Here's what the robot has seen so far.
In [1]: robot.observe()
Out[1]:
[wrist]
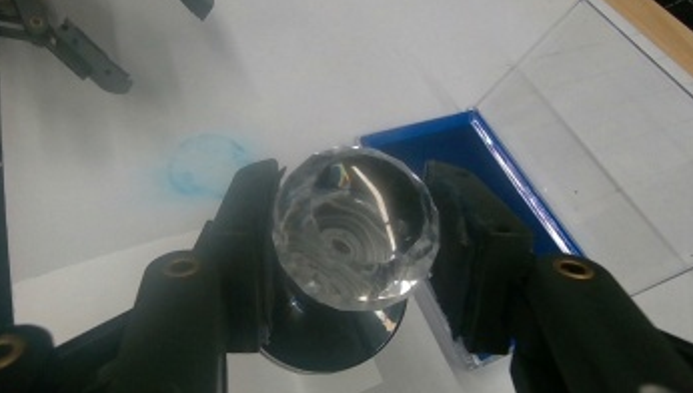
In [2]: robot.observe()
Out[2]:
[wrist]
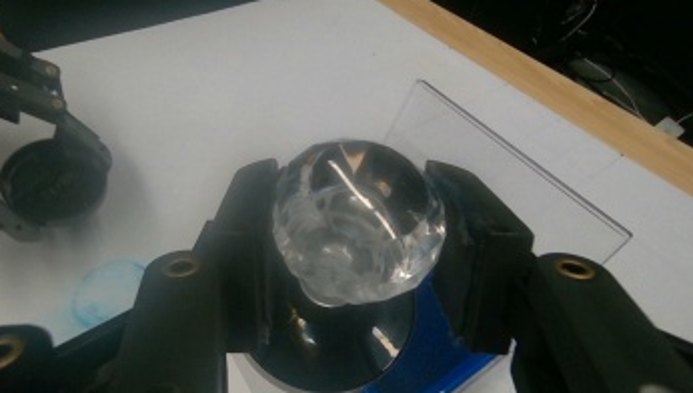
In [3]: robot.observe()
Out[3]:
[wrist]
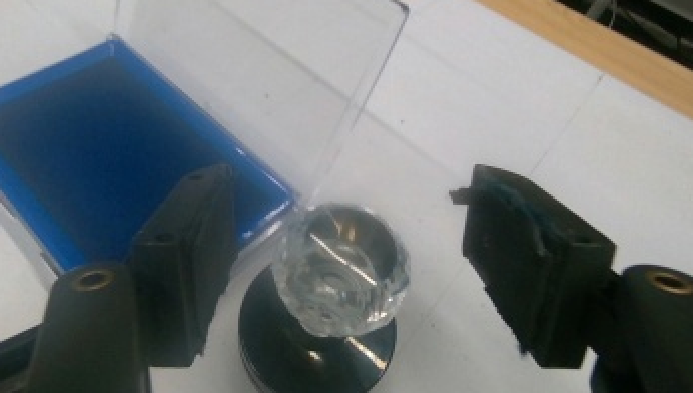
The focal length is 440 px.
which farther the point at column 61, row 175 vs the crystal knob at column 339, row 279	The point at column 61, row 175
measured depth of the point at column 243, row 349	139 millimetres
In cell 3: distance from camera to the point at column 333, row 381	137 millimetres
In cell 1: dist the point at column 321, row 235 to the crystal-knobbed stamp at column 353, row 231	6 millimetres
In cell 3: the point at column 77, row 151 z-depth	173 millimetres
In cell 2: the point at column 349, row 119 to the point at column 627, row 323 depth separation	317 millimetres
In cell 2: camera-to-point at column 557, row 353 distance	62 millimetres
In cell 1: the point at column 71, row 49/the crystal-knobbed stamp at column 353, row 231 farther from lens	The point at column 71, row 49
